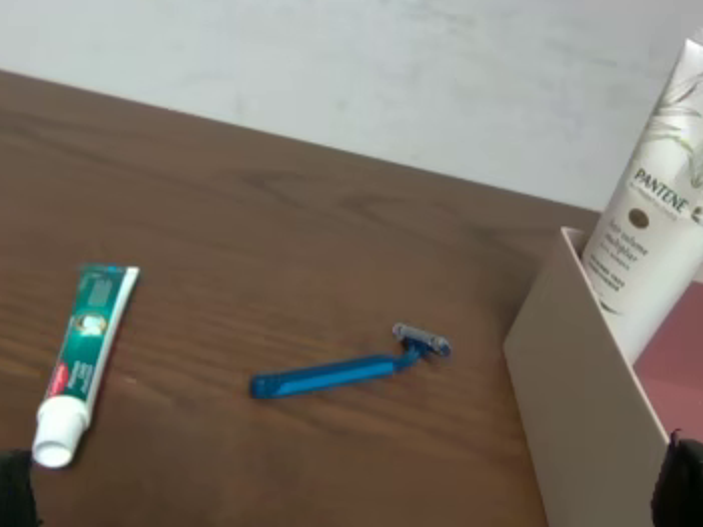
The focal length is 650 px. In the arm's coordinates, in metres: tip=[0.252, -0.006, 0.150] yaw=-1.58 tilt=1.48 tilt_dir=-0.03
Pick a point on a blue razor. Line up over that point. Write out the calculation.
Blue razor: at (317, 377)
Going straight down, the gripper lands: below the picture
Gap right in the picture ≈ 0.034 m
Gap up in the picture ≈ 0.194 m
Picture right, in the arm's axes = (cos(yaw), sin(yaw)) = (cos(-1.58), sin(-1.58)) = (-0.009, -1.000)
Picture up, in the arm's axes = (-sin(yaw), cos(yaw)) = (1.000, -0.009)
Move = gap right × picture right + gap up × picture up = 0.034 × (-0.009, -1.000) + 0.194 × (1.000, -0.009) = (0.194, -0.036) m
New position = tip + move = (0.252, -0.006) + (0.194, -0.036) = (0.446, -0.042) m
Length of the move = √(0.194² + (-0.036)²) = 0.197 m
Lined up before the move (within 0.02 m)? 0.197 ≥ 0.02, so no
